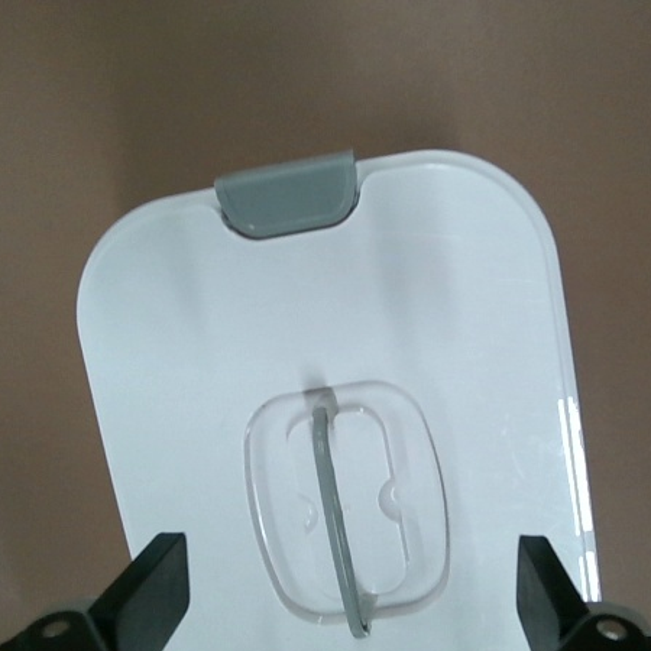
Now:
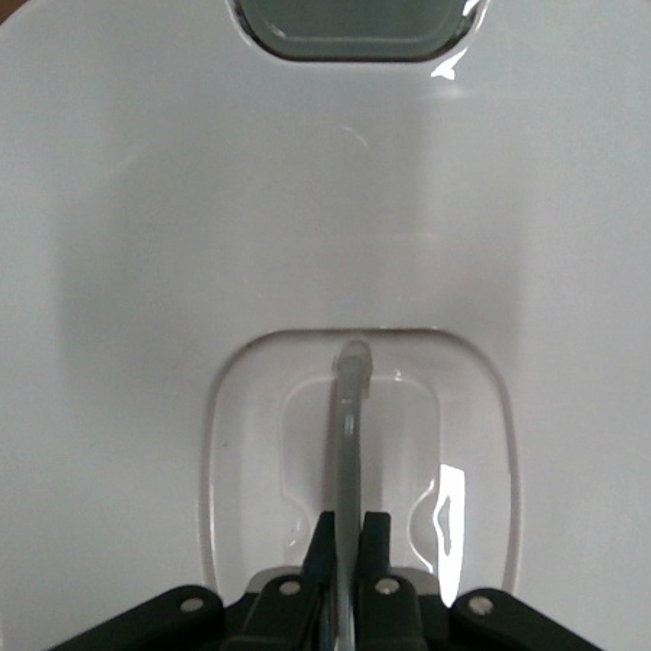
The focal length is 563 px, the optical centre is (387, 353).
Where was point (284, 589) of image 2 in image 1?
on the gripper
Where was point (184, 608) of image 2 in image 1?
on the gripper
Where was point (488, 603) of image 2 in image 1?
on the gripper
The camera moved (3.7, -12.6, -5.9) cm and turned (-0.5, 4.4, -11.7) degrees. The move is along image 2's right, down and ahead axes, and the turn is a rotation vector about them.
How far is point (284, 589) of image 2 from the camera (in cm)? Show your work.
Match in image 1: it moves with the camera, so can't triangulate
Depth by eye ≈ 11.7 cm
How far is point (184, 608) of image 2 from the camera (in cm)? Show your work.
Match in image 1: it moves with the camera, so can't triangulate
Depth by eye ≈ 10.9 cm
